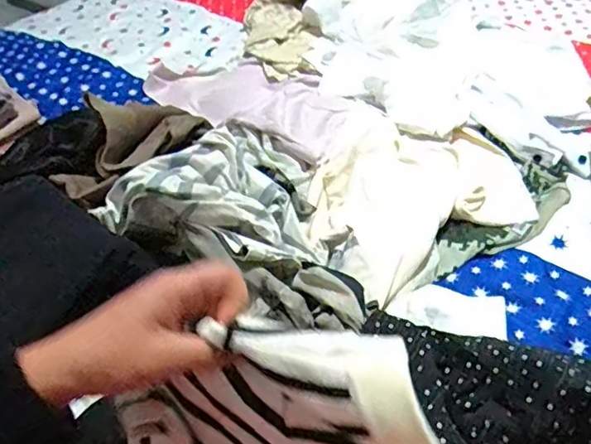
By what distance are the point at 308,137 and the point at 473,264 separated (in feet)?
0.937

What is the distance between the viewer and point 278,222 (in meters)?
0.688

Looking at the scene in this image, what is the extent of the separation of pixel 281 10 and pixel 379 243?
2.293 feet

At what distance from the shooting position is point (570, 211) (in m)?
0.712

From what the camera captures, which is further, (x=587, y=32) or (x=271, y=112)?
(x=587, y=32)

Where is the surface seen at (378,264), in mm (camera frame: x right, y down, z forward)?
(97, 50, 649)

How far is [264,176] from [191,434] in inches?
15.11

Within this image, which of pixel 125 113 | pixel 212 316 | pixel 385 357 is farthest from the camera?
pixel 125 113

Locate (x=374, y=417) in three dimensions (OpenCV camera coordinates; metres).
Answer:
(0.041, 0.103, 0.293)

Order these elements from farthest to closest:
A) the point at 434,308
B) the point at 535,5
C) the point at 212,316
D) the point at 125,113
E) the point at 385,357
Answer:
the point at 535,5 → the point at 125,113 → the point at 434,308 → the point at 212,316 → the point at 385,357

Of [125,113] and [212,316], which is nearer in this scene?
[212,316]

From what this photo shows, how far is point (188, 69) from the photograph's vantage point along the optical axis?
109.3 centimetres

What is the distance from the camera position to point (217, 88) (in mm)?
1032

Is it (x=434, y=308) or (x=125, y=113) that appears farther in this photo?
(x=125, y=113)

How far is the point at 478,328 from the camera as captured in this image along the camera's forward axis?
59.2 cm

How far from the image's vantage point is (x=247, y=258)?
0.579 meters

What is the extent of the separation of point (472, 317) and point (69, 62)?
3.137ft

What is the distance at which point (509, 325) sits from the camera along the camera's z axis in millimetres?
616

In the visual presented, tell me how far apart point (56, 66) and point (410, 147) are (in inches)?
30.44

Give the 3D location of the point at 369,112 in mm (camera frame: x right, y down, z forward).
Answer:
(115, -170, 867)

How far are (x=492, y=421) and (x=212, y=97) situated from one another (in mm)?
754

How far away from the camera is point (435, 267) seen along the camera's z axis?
2.201ft

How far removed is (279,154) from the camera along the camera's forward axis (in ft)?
2.508
